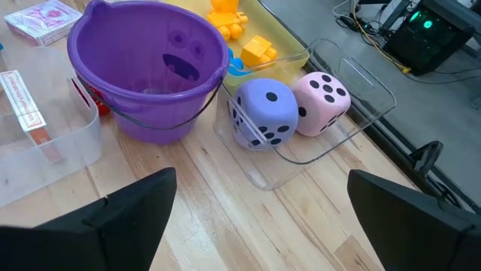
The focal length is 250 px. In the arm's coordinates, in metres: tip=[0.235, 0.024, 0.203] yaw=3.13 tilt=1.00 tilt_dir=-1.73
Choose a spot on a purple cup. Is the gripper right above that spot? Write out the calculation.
Purple cup: pixel (146, 68)
Where the gripper would land: (206, 261)
Error right in the picture ≈ -0.117 m
Error up in the picture ≈ 0.247 m
Picture right, in the arm's axes = (cos(yaw), sin(yaw)) = (cos(3.13), sin(3.13)) = (-1.000, 0.012)
Picture up, in the arm's axes = (-sin(yaw), cos(yaw)) = (-0.012, -1.000)
Move = error right × picture right + error up × picture up = -0.117 × (-1.000, 0.012) + 0.247 × (-0.012, -1.000) = (0.114, -0.248) m
Goal = tip + move = (0.235, 0.024) + (0.114, -0.248) = (0.349, -0.224) m
Length of the move = √(0.114² + (-0.248)²) = 0.273 m
Lined up (within 0.02 m)? 0.273 ≥ 0.02, so no
